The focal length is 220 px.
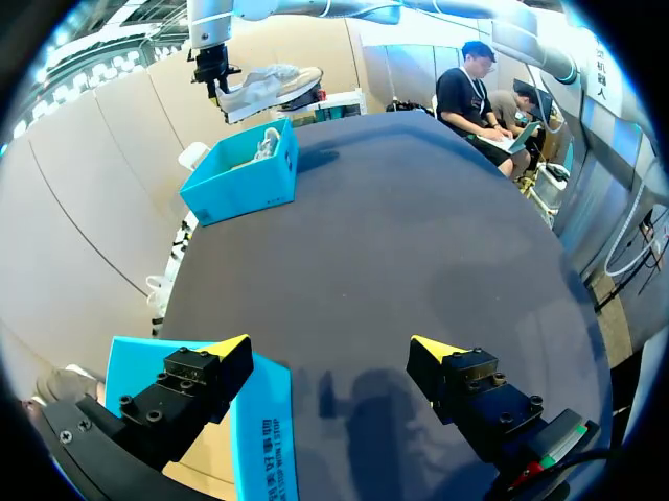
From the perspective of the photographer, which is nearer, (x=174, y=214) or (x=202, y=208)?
(x=202, y=208)

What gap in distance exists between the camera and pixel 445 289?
1.094ft

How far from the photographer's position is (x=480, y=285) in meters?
0.32

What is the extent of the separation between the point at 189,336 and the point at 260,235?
28.4 cm

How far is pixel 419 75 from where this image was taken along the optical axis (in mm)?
1468

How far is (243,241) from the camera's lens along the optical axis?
50.4 cm

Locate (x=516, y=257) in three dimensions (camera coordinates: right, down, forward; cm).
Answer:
(37.4, 0.3, 33.2)

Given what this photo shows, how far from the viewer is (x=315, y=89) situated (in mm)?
1473

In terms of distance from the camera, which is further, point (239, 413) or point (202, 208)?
point (202, 208)

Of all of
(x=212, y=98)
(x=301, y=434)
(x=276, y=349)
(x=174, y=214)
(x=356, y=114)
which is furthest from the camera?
(x=174, y=214)

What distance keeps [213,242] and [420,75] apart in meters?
2.26

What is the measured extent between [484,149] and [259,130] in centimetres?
121.4

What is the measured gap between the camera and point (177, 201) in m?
1.89

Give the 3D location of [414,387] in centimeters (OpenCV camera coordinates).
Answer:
(11.4, 18.4, 25.2)

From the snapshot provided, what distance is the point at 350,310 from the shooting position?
34.8cm

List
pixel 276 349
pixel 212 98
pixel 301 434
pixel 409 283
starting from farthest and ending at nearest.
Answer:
pixel 212 98, pixel 409 283, pixel 276 349, pixel 301 434

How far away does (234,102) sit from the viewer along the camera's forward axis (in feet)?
1.38

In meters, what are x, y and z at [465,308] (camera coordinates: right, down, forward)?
(0.217, 0.086, 0.305)

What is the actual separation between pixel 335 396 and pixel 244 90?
658mm

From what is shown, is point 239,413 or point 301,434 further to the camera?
point 301,434

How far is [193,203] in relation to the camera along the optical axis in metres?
0.51

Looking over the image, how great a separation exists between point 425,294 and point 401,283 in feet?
0.15

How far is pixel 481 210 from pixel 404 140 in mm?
420
